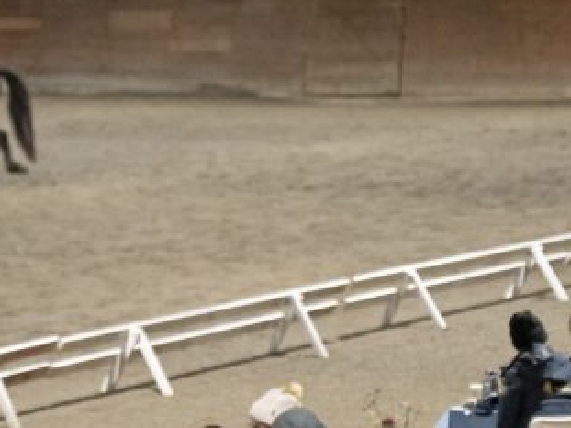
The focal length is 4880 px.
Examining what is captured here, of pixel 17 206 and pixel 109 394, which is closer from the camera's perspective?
pixel 109 394

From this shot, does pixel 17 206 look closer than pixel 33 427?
No

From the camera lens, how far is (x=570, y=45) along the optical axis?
178 ft

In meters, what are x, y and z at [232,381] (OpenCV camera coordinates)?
(-0.29, 0.90, 26.17)

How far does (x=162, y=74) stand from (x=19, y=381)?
32681mm

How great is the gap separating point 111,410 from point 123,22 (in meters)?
33.5

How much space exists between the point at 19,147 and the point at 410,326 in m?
18.9

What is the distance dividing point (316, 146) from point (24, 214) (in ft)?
28.0

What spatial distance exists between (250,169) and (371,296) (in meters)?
14.0

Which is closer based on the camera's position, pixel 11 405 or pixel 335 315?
pixel 11 405

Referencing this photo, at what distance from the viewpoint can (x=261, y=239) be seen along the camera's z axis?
115ft

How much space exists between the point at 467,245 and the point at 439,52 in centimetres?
2102

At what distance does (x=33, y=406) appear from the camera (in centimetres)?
2539

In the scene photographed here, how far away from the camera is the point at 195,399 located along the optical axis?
82.8ft

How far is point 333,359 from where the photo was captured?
2713 centimetres

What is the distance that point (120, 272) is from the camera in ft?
107

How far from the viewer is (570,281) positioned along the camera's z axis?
31691 mm

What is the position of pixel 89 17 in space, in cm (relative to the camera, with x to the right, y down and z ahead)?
(-236, -236, 5867)

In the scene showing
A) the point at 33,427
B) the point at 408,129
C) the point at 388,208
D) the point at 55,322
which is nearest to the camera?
the point at 33,427

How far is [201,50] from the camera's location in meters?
57.5

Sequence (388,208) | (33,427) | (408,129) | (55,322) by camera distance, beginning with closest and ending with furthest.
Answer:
(33,427), (55,322), (388,208), (408,129)

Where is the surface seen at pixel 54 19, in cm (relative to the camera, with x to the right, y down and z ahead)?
(-280, -236, 5911)

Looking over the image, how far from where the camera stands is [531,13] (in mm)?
54591
